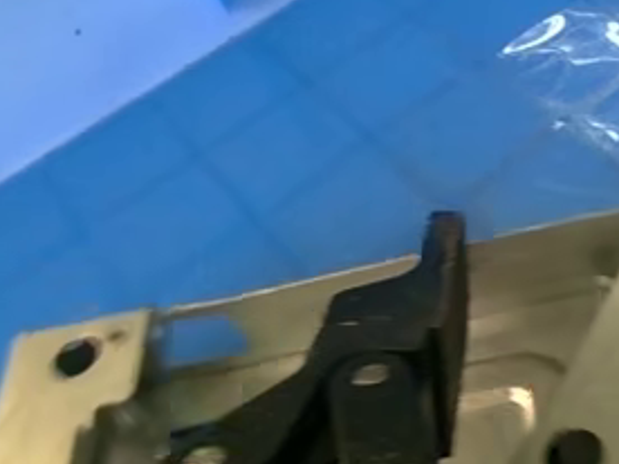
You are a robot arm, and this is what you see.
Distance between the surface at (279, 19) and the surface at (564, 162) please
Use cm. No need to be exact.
11

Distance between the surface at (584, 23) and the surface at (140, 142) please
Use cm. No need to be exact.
12

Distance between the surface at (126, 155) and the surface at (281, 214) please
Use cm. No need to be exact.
5

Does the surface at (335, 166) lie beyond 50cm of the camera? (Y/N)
N

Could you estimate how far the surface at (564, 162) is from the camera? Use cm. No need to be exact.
20

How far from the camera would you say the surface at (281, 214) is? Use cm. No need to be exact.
23

